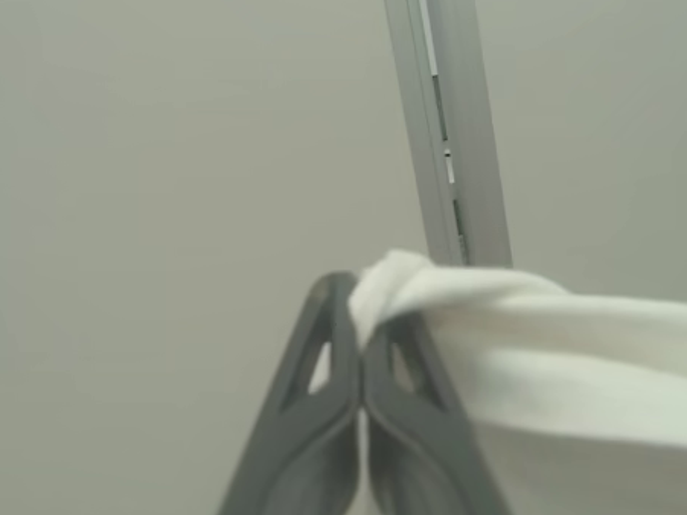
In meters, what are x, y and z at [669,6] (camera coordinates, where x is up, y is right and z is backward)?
(0.194, 0.253, -0.558)

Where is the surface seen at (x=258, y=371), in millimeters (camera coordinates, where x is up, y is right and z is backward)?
(-86, -64, -572)

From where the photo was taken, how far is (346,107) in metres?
0.569

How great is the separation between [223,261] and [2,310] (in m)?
0.153

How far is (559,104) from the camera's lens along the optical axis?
0.558m

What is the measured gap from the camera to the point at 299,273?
573 mm

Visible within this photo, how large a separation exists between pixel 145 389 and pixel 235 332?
7.6cm

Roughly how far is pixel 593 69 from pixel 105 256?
0.387 meters

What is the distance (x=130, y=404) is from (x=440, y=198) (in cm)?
28.4

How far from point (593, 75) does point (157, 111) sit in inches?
12.82

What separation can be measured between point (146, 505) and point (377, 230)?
0.883 ft

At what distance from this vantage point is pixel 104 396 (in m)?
0.541

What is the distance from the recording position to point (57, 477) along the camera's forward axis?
0.536 meters

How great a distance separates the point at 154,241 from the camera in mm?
541

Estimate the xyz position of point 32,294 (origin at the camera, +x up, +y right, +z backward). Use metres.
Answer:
(-0.025, -0.213, -0.519)

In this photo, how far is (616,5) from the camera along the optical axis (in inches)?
21.65

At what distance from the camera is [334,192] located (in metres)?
0.575

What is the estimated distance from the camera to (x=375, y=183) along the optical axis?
583 millimetres
